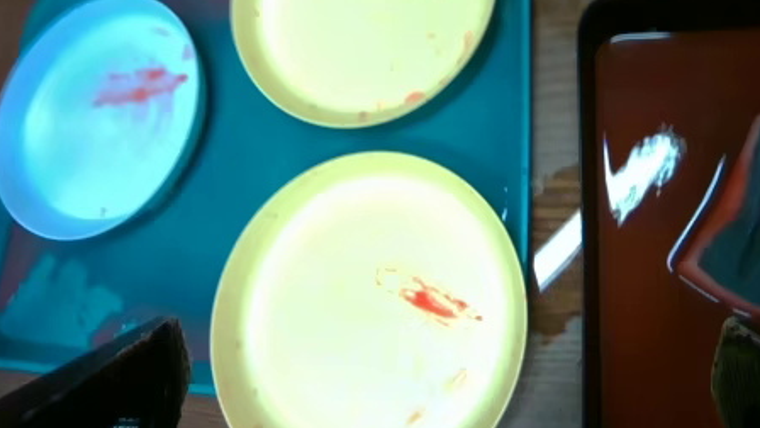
- How far would my fingertips travel in a straight line to get to the dark red tray (cm)?
- Around 23 centimeters.
